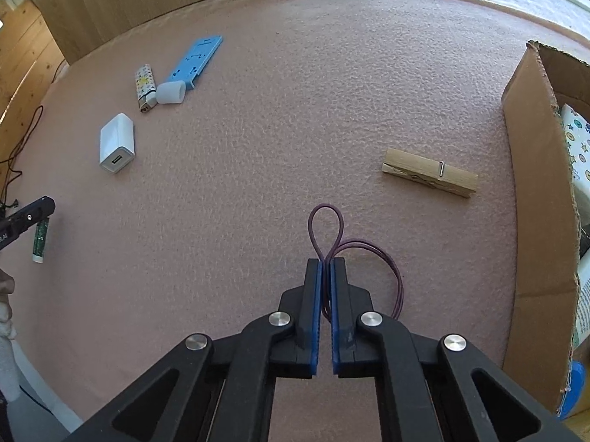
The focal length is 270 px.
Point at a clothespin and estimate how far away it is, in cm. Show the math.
Pixel: (429, 174)
Edges: (426, 186), (434, 159)
Size in the image = √((434 − 426)² + (186 − 159)²) = 28 px
Physical size ≈ 1.6 cm
Distance from the camera = focal length × physical size / size in the image = 270 × 1.6 / 28 = 15.4 cm
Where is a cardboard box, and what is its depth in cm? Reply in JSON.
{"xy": [536, 209], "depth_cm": 11.4}
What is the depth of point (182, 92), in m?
0.208
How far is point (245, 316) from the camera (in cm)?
14.3
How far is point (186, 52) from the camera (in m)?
0.243
